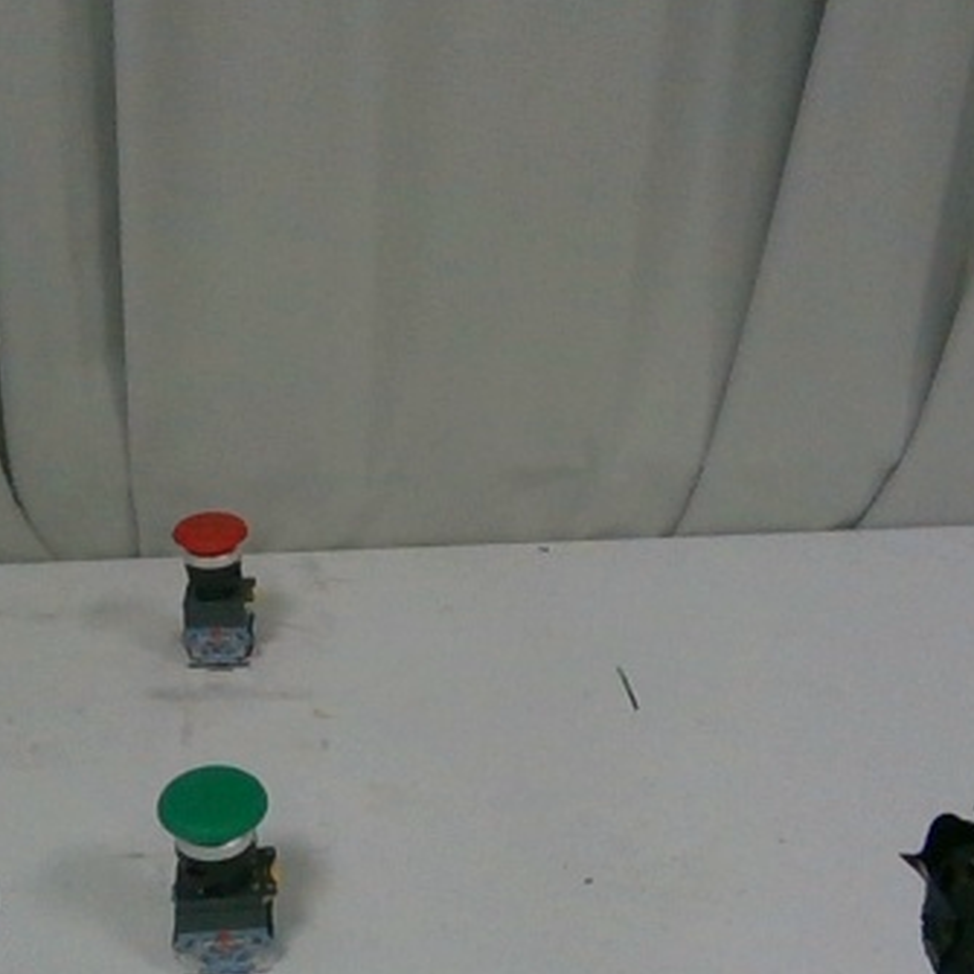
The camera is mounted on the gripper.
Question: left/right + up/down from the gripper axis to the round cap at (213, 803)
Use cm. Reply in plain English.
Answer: The sideways and vertical offset from the gripper's axis to the round cap at (213, 803) is 4.4 cm to the left and 18.4 cm down.

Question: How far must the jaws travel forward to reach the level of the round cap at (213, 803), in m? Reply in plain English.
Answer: The round cap at (213, 803) lies ahead of the gripper tips, along the gripper axis, by 0.240 m.

